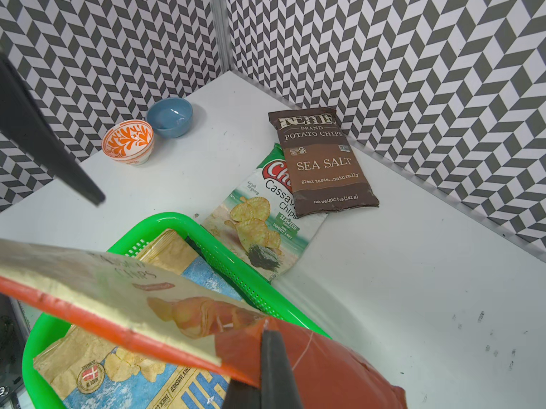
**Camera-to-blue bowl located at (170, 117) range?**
About 625 mm

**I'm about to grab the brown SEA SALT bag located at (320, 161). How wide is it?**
About 154 mm

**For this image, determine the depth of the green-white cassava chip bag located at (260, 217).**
About 483 mm

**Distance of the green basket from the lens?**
About 303 mm

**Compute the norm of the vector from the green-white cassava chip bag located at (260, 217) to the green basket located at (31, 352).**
About 382 mm

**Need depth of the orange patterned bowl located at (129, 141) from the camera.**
About 587 mm

